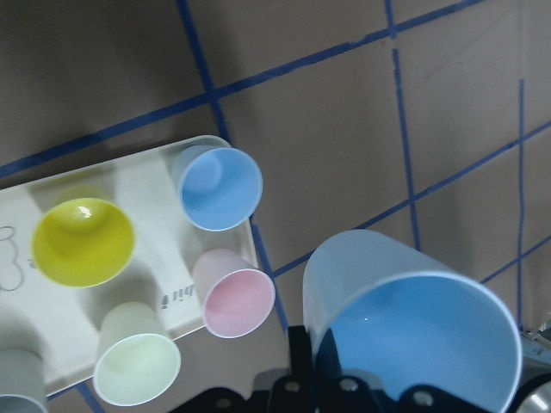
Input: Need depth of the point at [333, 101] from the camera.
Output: 48.0 cm
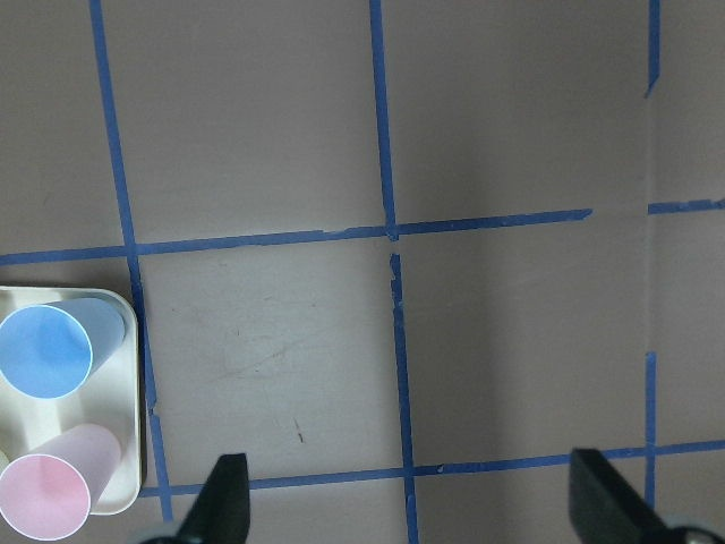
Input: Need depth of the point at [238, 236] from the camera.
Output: 47.9 cm
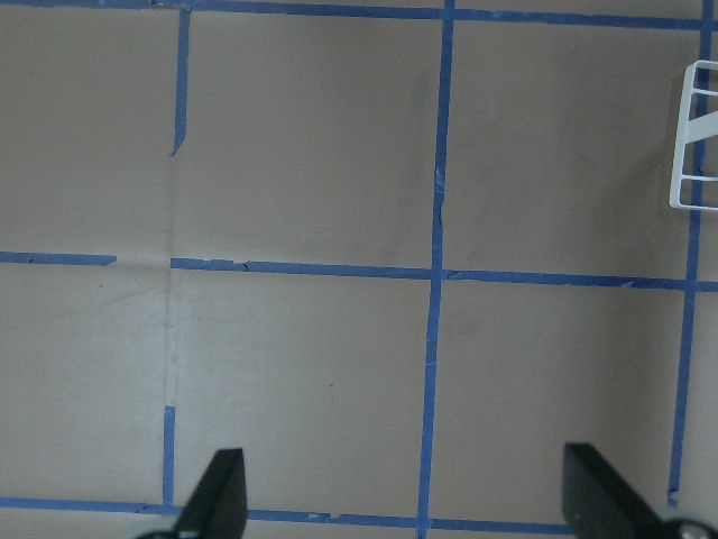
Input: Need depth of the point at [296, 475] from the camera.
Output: 49.8 cm
